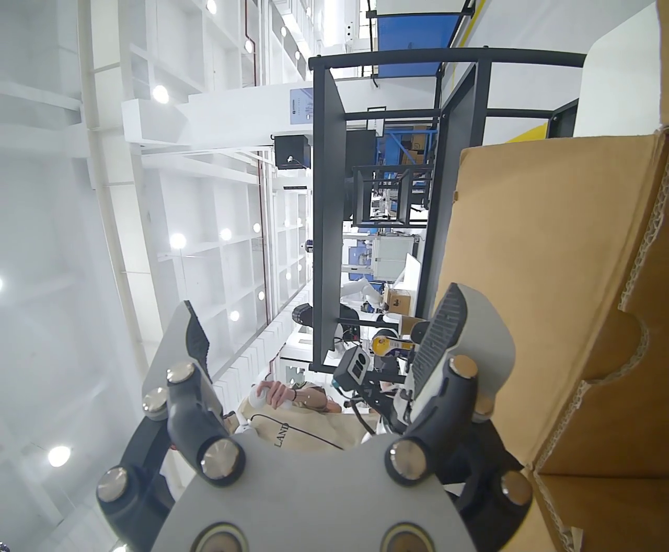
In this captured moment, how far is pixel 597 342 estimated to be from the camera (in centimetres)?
14.0

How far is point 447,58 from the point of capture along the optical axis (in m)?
0.441

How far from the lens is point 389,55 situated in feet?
1.476

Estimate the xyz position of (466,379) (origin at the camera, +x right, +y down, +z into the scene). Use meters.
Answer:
(0.038, 0.030, 0.072)

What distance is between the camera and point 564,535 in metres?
0.142

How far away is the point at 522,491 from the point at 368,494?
0.044 meters

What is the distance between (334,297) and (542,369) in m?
0.625

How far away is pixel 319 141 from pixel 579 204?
54.1 centimetres

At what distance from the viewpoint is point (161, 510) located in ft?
0.197

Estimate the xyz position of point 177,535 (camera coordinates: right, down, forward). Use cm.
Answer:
(-3.0, 5.0, 4.5)

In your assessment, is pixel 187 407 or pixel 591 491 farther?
pixel 591 491

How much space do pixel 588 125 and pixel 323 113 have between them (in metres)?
0.469

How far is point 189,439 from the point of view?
6.2 centimetres

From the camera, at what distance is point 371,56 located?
453 mm

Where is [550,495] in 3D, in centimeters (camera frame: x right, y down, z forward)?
(15.4, 15.6, 16.6)

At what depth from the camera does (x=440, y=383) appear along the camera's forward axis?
7.3cm

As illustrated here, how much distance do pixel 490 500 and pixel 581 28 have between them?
1.923 m

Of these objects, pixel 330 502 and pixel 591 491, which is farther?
pixel 591 491

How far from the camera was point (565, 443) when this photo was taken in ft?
0.547

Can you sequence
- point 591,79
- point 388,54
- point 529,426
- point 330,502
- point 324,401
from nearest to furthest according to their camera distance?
point 330,502 < point 529,426 < point 591,79 < point 388,54 < point 324,401

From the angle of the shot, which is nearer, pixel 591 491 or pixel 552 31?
pixel 591 491

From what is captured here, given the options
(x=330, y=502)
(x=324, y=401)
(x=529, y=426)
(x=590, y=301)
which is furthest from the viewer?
(x=324, y=401)

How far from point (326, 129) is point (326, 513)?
25.94 inches
